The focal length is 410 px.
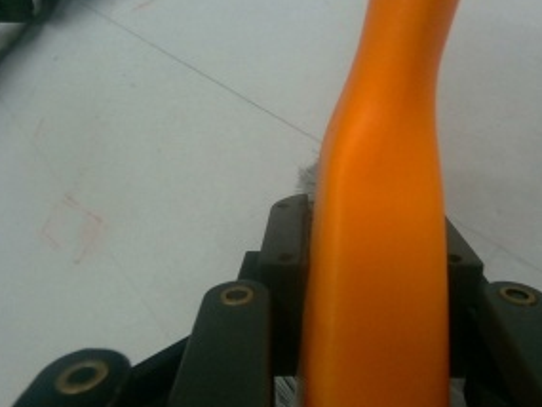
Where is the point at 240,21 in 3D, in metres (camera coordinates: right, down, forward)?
(-0.014, -0.088, 0.203)

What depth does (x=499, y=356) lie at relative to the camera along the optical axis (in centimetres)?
5.9

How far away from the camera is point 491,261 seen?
4.26 inches

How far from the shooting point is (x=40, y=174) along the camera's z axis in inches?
9.97

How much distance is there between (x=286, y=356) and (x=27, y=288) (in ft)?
0.63

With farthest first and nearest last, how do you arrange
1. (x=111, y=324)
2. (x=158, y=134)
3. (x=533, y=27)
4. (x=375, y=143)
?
(x=158, y=134), (x=111, y=324), (x=533, y=27), (x=375, y=143)

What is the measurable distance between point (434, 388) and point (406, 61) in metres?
0.06

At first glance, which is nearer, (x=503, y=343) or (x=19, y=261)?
(x=503, y=343)

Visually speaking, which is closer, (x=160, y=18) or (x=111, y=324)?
(x=111, y=324)

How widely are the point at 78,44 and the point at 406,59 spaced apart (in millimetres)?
264

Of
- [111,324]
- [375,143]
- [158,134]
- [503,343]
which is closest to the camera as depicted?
[503,343]

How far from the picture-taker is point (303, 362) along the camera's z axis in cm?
7.4

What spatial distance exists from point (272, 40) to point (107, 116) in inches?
4.20

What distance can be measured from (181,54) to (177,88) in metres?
0.02

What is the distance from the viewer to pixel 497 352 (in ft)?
0.20

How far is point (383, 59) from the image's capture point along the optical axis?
8.5cm

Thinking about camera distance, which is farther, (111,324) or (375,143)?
(111,324)

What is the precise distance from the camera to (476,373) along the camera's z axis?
6.9cm

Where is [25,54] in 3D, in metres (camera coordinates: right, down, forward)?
(-0.179, -0.110, 0.325)

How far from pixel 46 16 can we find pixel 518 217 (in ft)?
1.16

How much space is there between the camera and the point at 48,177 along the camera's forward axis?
0.814 ft

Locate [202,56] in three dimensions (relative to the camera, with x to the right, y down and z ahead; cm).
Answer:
(-3.3, -7.3, 21.0)

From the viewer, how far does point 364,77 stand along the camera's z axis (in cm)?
8.6
